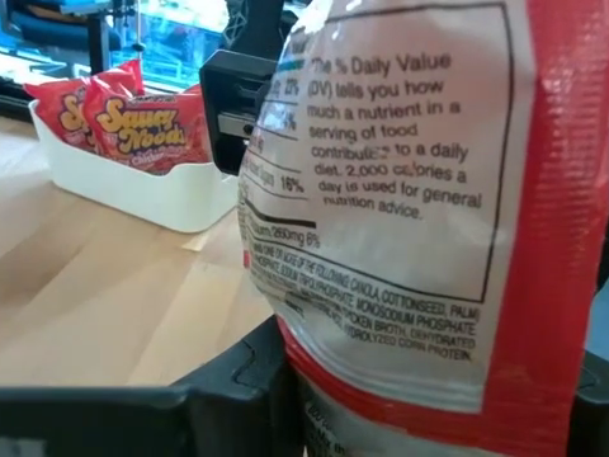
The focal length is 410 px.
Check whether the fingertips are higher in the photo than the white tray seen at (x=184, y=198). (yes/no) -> No.
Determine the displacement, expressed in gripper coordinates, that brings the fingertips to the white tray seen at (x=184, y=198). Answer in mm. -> Move the gripper 170 mm left, 48 mm down and 285 mm forward.
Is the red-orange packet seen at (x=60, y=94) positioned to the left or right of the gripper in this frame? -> The red-orange packet seen at (x=60, y=94)? left.
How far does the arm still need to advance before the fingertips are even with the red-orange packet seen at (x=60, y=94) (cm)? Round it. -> 29 cm from the fingertips.
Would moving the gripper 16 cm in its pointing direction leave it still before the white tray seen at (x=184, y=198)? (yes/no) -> yes
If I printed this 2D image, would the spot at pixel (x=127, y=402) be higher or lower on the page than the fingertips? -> The spot at pixel (x=127, y=402) is lower in the 2D image.
